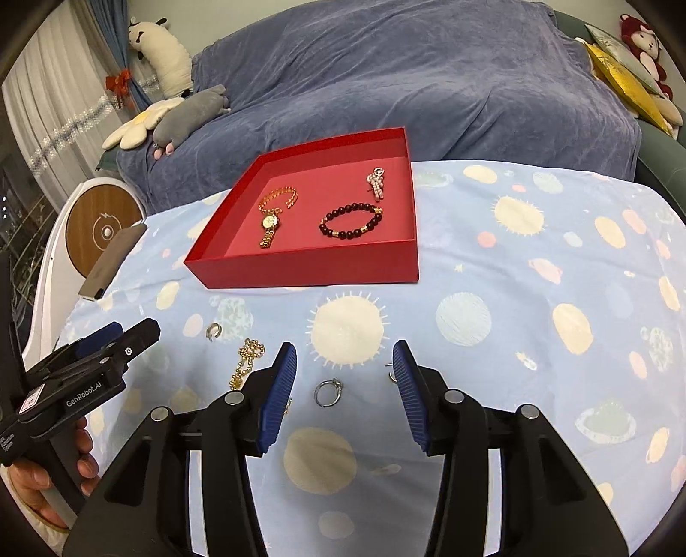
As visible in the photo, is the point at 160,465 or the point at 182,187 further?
the point at 182,187

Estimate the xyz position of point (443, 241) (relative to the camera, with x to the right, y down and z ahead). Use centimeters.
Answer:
(9.8, -3.5, 24.3)

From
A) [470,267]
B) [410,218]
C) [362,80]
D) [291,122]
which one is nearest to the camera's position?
[470,267]

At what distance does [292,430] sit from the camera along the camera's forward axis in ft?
0.55

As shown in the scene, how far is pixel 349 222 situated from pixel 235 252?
14.9cm

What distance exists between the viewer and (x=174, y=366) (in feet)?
0.74

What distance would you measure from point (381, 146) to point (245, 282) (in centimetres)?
27.0

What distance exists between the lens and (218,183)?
2.898 feet

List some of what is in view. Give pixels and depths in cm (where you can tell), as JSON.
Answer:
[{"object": "dark bead bracelet", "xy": [351, 220]}, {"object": "small earring", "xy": [391, 375]}, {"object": "red tray", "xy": [308, 268], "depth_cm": 22.4}, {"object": "gold necklace", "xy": [246, 362]}, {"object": "silver ring", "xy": [328, 392]}, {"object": "gold watch", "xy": [269, 229], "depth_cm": 31.3}]

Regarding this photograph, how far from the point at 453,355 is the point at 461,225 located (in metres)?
0.14

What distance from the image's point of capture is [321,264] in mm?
218

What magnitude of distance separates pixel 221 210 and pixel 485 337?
32.7 centimetres

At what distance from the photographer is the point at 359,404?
0.562 ft

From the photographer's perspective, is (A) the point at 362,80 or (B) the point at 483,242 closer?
(B) the point at 483,242

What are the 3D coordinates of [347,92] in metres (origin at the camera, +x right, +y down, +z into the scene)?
(0.013, -0.599, 0.699)

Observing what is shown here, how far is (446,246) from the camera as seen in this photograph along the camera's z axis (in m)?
0.24

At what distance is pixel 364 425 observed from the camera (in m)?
0.16

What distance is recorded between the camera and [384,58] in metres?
0.78
